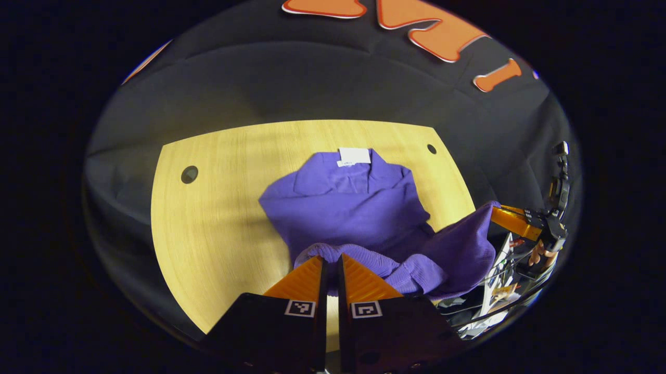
- Which one is more in the foreground, the spot at [238, 136] or the spot at [245, 257]?
= spot at [245, 257]
- Which one is more in the foreground, the spot at [362, 179] or the spot at [258, 218]?
= spot at [258, 218]
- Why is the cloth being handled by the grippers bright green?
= It isn't green; it's purple.
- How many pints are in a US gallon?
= There are eight pints in a US gallon.
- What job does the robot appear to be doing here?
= Folding or arranging a garment
- How much distance separates the camera from the spot at [421, 127] in m? Digits only.
= 0.695
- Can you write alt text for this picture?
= A wide-angle wrist camera view shows orange-tipped grippers handling a piece of clothing on a table.
- Compared with the spot at [459, 180], is the wood table at [208, 207] farther from the camera? Return a boolean.
= false
